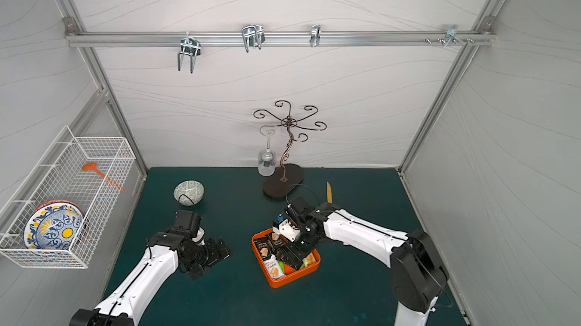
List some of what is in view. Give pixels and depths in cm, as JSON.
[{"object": "blue yellow patterned plate", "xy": [53, 225], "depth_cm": 63.1}, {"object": "metal bracket hook", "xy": [451, 35], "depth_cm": 78.2}, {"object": "small metal hook", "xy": [314, 40], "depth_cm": 79.3}, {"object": "metal loop hook", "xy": [254, 34], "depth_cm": 78.6}, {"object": "dark metal cup stand", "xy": [286, 176], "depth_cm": 116.6}, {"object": "white wire basket", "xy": [58, 216], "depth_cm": 63.4}]
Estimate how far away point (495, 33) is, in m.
0.788
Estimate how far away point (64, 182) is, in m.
0.732
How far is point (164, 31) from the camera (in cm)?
82.6
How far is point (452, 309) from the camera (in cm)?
86.7
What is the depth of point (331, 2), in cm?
77.4
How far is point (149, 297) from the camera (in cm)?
50.2
